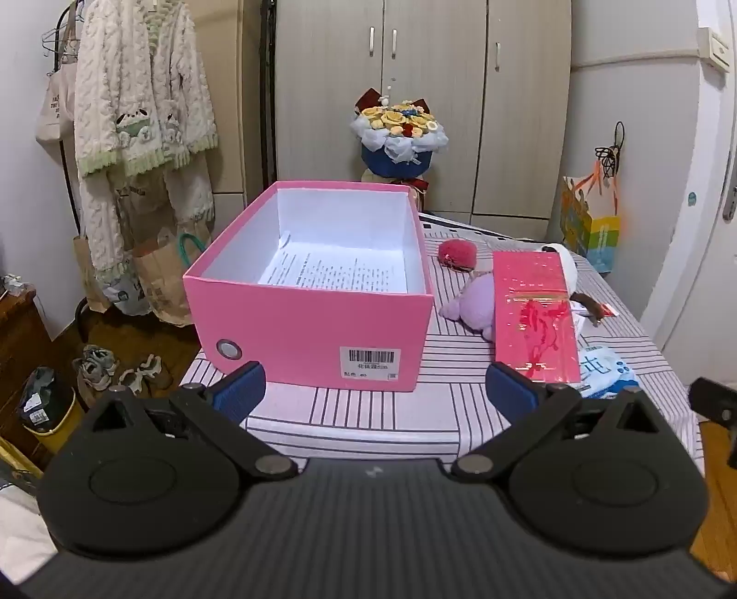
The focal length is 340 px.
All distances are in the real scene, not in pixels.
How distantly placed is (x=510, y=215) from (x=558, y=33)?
0.765 metres

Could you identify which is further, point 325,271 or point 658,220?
point 658,220

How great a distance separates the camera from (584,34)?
32.71 inches

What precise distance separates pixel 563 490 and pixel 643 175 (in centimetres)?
98.8

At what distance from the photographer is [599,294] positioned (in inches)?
19.06

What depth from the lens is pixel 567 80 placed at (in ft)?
3.135

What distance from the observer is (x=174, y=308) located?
1.087 m

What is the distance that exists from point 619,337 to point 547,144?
0.974 m

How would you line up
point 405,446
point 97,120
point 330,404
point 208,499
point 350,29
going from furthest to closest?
point 350,29 > point 97,120 > point 330,404 > point 405,446 > point 208,499

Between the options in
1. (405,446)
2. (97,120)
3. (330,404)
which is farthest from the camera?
(97,120)

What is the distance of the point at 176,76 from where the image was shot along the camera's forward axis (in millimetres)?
855

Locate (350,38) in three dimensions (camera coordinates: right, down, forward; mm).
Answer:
(-69, -797, 905)

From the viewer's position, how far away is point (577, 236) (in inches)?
34.77

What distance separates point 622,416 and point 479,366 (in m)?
0.281

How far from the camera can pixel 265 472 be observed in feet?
0.187

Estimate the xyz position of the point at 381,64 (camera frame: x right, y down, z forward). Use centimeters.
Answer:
(3.1, -71.6, 95.6)

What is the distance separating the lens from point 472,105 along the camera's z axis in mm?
1027

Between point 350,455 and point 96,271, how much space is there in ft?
3.291

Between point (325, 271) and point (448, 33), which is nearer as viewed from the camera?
point (325, 271)

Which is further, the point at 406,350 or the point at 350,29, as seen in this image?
the point at 350,29

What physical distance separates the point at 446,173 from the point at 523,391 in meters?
1.154

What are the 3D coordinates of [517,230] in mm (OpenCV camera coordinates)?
(578, -214, 1272)

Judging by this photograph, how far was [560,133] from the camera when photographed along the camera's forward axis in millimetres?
1064
